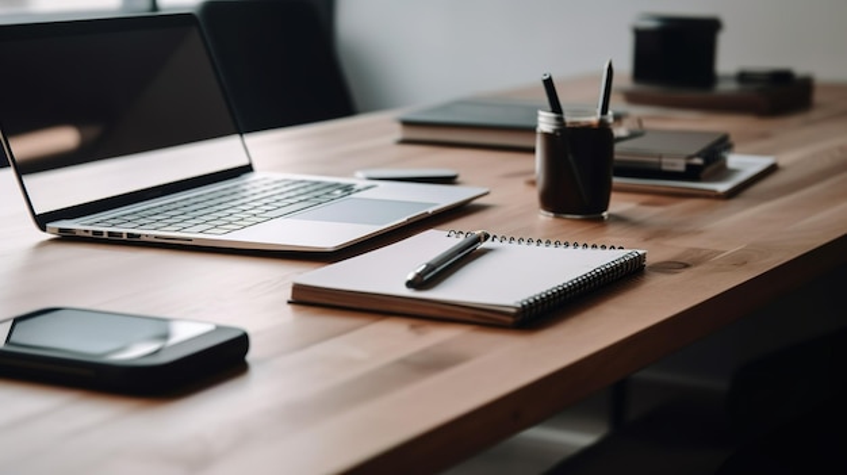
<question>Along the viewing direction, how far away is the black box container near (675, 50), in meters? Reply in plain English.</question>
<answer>The camera is separated from the black box container near (675, 50) by 2.136 meters.</answer>
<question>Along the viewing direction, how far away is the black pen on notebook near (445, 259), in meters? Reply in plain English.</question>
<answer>The camera is separated from the black pen on notebook near (445, 259) by 1.166 meters.</answer>
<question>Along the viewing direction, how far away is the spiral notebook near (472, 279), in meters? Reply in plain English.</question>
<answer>The camera is separated from the spiral notebook near (472, 279) by 1.151 meters.</answer>
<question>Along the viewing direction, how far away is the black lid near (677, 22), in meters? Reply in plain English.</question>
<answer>The camera is separated from the black lid near (677, 22) by 2.120 meters.</answer>
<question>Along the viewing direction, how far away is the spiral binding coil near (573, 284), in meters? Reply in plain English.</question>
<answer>The camera is separated from the spiral binding coil near (573, 284) by 1.141 meters.</answer>
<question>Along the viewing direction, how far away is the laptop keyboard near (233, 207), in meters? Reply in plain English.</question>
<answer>The camera is separated from the laptop keyboard near (233, 207) by 1.376 meters.</answer>
